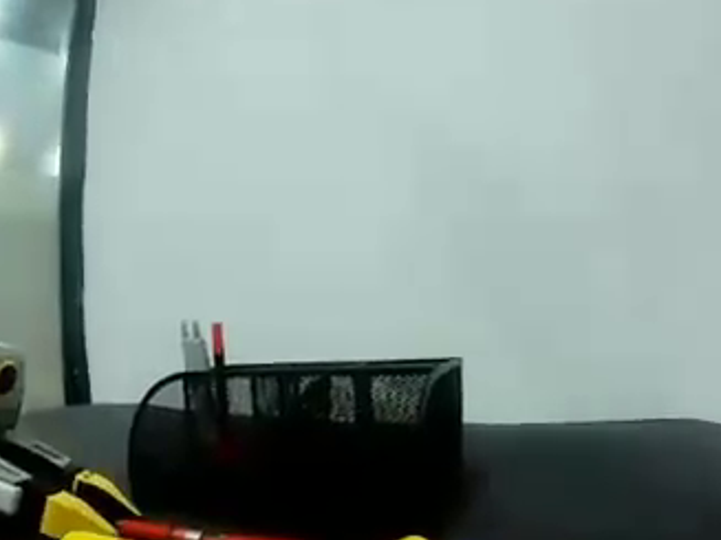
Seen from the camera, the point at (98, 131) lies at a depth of 100.3 centimetres.
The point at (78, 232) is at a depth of 98.7 centimetres.
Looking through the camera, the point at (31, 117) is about 92.8 centimetres away.
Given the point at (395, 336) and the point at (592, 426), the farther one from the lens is the point at (395, 336).
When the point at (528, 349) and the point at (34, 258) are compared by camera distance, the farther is the point at (34, 258).
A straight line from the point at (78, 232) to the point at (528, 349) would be 100.6 centimetres long.
